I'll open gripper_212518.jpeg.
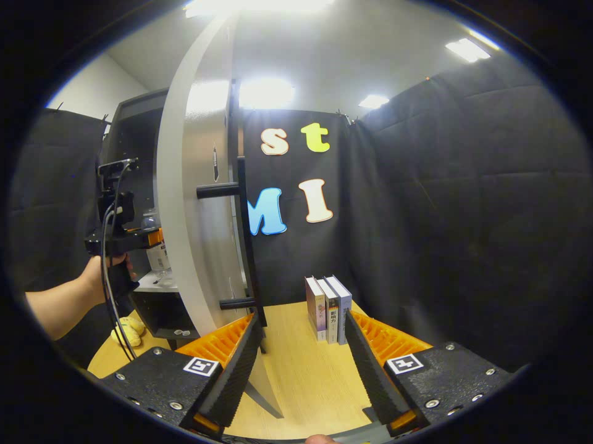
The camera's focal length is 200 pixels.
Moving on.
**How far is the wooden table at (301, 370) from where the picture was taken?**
From the lens, the wooden table at (301, 370) is about 41.3 centimetres away.

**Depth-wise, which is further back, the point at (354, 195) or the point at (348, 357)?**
Between the point at (354, 195) and the point at (348, 357), the one lying at greater depth is the point at (354, 195).

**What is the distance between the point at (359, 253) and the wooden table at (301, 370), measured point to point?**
Measured point to point, the point at (359, 253) and the wooden table at (301, 370) are 77.4 centimetres apart.

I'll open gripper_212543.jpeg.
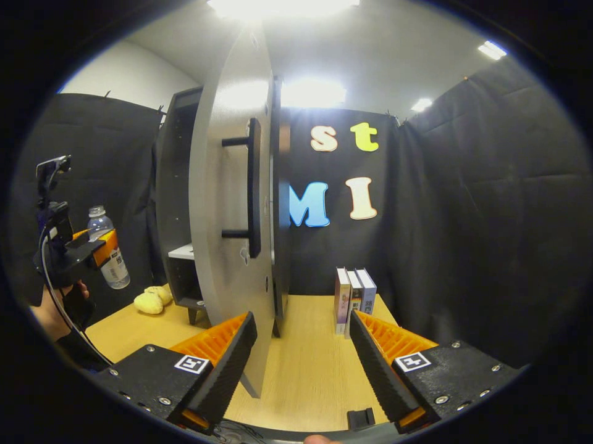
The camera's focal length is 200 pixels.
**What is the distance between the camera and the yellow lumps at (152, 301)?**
The scene depth at the yellow lumps at (152, 301) is 50.8 centimetres.

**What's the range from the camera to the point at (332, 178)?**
Measured from the camera, the point at (332, 178) is 113.1 centimetres away.

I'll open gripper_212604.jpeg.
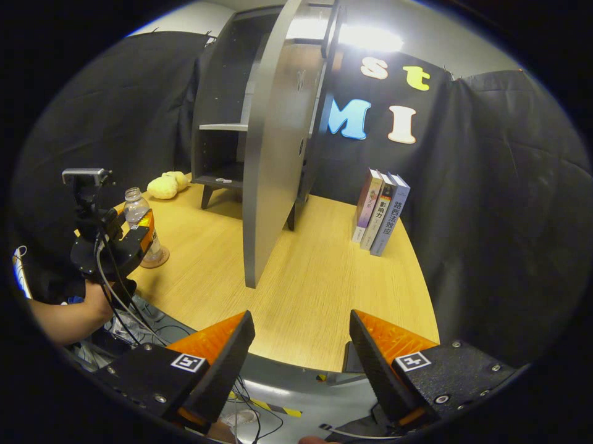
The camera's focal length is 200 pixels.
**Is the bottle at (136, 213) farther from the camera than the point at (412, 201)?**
nope

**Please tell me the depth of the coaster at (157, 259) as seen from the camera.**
The range from the camera to the coaster at (157, 259) is 36.7 centimetres.

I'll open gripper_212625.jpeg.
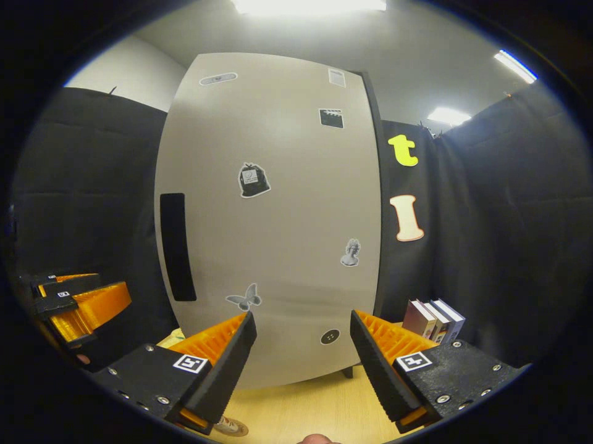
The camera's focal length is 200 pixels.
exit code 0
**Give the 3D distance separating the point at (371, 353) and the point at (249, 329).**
The real-world distance between the point at (371, 353) and the point at (249, 329) is approximately 9.3 centimetres.

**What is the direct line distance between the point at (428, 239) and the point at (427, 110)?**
From the point at (428, 239) to the point at (427, 110) it is 144.5 centimetres.

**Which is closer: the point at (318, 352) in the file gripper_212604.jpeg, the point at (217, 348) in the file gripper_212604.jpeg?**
Between the point at (318, 352) in the file gripper_212604.jpeg and the point at (217, 348) in the file gripper_212604.jpeg, the lens is nearest to the point at (217, 348) in the file gripper_212604.jpeg.

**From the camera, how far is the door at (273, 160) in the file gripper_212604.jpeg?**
The distance between the lens and the door at (273, 160) in the file gripper_212604.jpeg is 20.7 centimetres.

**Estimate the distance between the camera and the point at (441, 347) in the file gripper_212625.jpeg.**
The point at (441, 347) in the file gripper_212625.jpeg appears at a camera distance of 5.8 centimetres.

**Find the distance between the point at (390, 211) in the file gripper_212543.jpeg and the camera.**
From where the picture was taken, the point at (390, 211) in the file gripper_212543.jpeg is about 103.9 centimetres away.

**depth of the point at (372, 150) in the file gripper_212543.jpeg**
The depth of the point at (372, 150) in the file gripper_212543.jpeg is 114.4 centimetres.

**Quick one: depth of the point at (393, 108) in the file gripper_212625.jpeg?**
Seen from the camera, the point at (393, 108) in the file gripper_212625.jpeg lies at a depth of 119.0 centimetres.

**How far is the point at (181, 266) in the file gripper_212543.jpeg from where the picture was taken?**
The point at (181, 266) in the file gripper_212543.jpeg lies at roughly 52.3 centimetres from the camera.

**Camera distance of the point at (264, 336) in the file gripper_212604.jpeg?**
Measured from the camera, the point at (264, 336) in the file gripper_212604.jpeg is 28.2 centimetres away.

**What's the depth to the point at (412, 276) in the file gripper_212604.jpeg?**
The distance from the camera to the point at (412, 276) in the file gripper_212604.jpeg is 46.1 centimetres.

